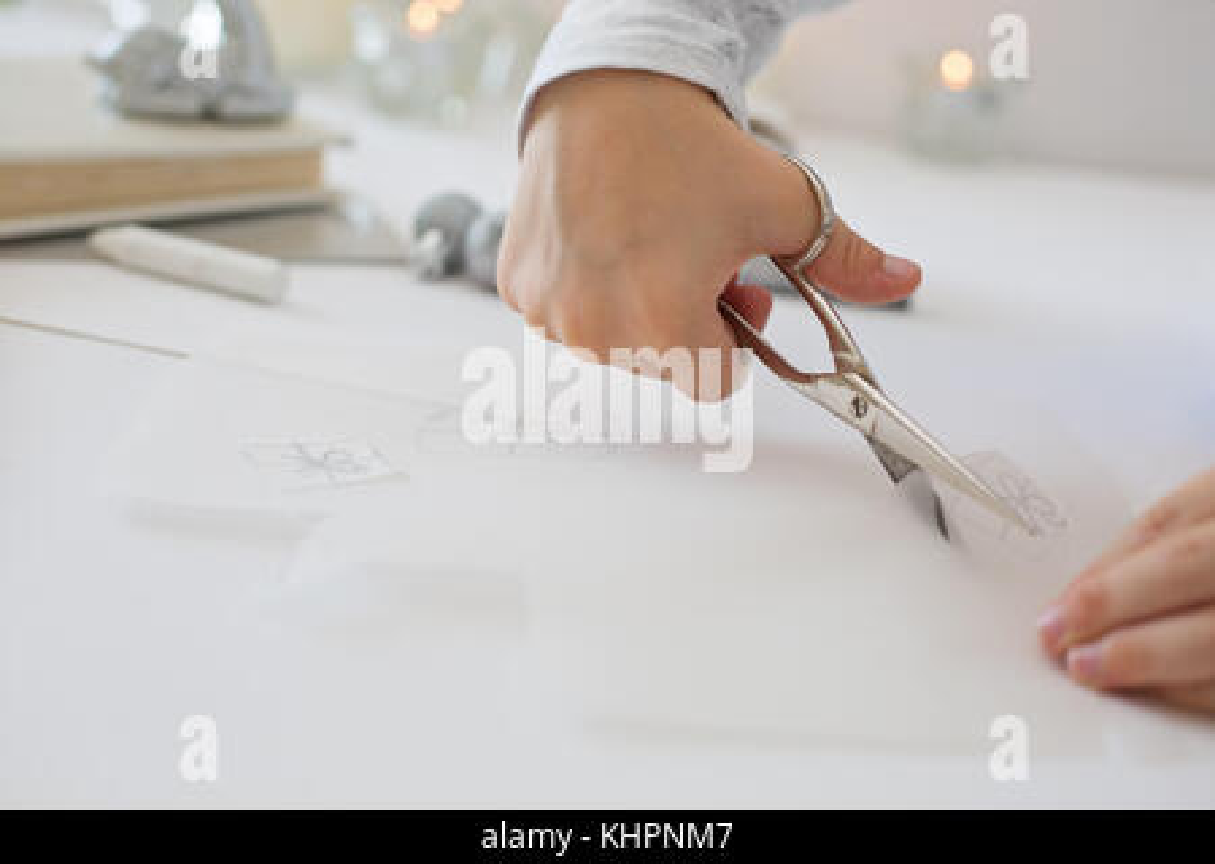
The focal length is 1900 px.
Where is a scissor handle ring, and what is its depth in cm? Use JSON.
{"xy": [822, 220], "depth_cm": 48.8}
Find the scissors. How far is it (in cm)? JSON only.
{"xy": [859, 382], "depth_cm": 48.5}
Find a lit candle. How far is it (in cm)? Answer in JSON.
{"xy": [951, 112], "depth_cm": 92.2}
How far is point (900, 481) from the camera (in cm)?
48.3
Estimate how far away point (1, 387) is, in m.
0.502
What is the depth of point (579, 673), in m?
0.405
